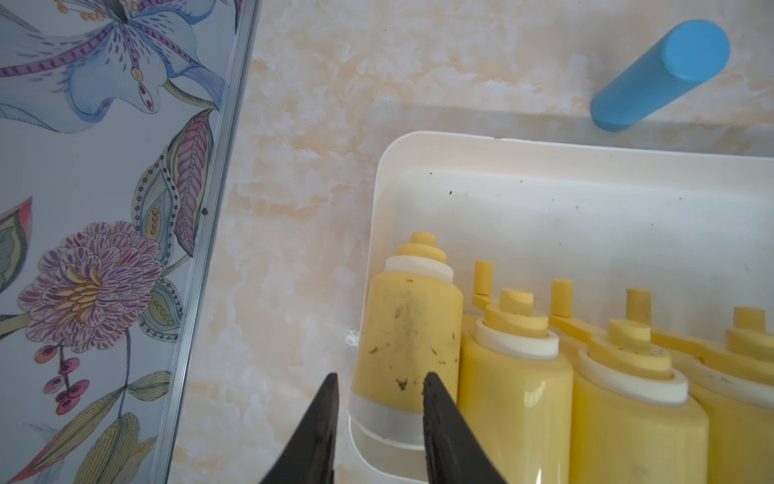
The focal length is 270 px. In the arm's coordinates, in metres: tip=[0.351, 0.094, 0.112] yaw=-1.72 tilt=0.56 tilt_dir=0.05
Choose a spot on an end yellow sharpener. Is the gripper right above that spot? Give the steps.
End yellow sharpener: pixel (408, 327)
Going straight down, the gripper lands at: (388, 369)
Offset right in the picture ≈ 0.009 m
Offset up in the picture ≈ 0.016 m
Picture right, in the arm's axes = (cos(yaw), sin(yaw)) = (cos(-1.72), sin(-1.72)) = (-0.149, -0.989)
Picture up, in the arm's axes = (-sin(yaw), cos(yaw)) = (0.989, -0.149)
Move = offset right × picture right + offset up × picture up = 0.009 × (-0.149, -0.989) + 0.016 × (0.989, -0.149) = (0.014, -0.011) m
New position = tip + move = (0.351, 0.094) + (0.014, -0.011) = (0.365, 0.083) m
Length of the move = √(0.014² + (-0.011)²) = 0.018 m
Lined up (within 0.02 m)? 0.018 < 0.02, so yes
